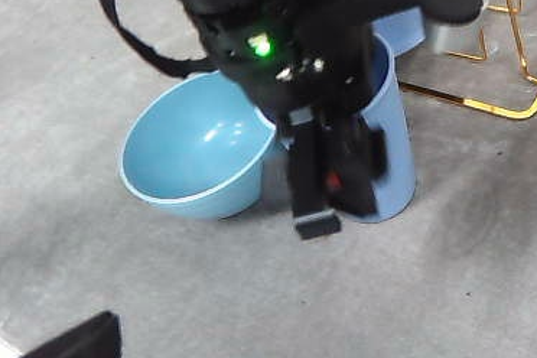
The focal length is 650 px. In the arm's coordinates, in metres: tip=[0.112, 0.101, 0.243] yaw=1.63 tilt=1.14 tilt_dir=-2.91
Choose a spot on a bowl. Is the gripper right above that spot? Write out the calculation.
Bowl: pixel (194, 149)
Going straight down, the gripper lands: below the image
Offset right in the image ≈ -0.198 m
Offset up in the image ≈ 0.281 m
Image right, in the arm's axes = (cos(yaw), sin(yaw)) = (cos(1.63), sin(1.63)) = (-0.059, 0.998)
Image up, in the arm's axes = (-sin(yaw), cos(yaw)) = (-0.998, -0.059)
Move = offset right · image right + offset up · image up = -0.198 · (-0.059, 0.998) + 0.281 · (-0.998, -0.059) = (-0.269, -0.214) m
Goal = tip + move = (0.112, 0.101) + (-0.269, -0.214) = (-0.157, -0.113) m
Distance to move = √((-0.269)² + (-0.214)²) = 0.344 m
Lined up (within 0.02 m)? 0.344 ≥ 0.02, so no
